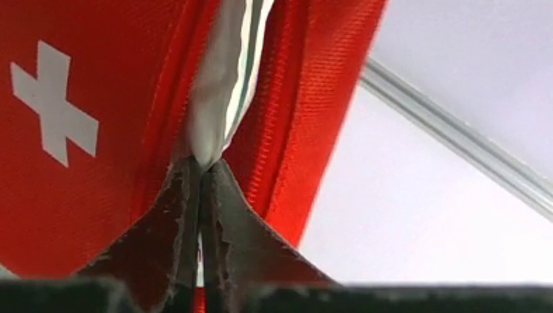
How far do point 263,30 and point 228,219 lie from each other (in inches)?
1.84

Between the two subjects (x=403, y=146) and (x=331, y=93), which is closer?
(x=331, y=93)

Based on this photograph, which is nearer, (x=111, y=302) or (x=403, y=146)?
(x=111, y=302)

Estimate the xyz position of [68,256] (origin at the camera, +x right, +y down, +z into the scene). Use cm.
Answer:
(-6.7, 3.2, 19.1)

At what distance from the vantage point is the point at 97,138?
16.0cm

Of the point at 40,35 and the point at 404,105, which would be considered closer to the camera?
the point at 40,35

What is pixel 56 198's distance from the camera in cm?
18.2

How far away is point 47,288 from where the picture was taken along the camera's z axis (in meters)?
0.034

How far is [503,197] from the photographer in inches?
34.54

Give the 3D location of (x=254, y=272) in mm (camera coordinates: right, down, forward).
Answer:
(-3, 15, 82)

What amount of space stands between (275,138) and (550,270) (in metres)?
0.807

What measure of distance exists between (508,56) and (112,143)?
0.689 metres

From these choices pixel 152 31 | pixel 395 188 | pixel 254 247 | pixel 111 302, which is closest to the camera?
pixel 111 302

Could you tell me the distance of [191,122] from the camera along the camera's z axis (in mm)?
141

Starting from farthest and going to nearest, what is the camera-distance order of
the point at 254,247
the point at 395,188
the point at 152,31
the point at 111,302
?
the point at 395,188, the point at 152,31, the point at 254,247, the point at 111,302

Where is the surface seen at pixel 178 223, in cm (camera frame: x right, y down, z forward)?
(-1.6, 1.1, 10.1)

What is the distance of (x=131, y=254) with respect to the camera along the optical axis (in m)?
0.087

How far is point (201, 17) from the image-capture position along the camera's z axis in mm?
132

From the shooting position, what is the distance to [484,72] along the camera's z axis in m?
0.791

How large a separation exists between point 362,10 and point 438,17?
2.202ft

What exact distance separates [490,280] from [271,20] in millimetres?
762

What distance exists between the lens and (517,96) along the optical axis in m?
0.791
